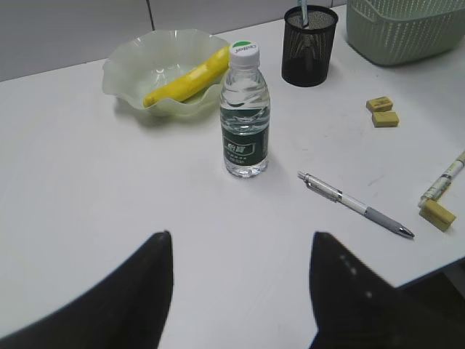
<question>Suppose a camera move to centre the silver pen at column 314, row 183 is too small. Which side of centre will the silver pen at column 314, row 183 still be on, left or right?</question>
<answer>Right</answer>
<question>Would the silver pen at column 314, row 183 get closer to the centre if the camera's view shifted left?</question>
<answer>No</answer>
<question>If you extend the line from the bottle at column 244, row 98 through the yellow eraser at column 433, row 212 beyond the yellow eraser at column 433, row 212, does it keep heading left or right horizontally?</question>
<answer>Right</answer>
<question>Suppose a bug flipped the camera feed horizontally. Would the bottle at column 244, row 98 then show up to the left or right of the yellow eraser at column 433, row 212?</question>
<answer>Right</answer>
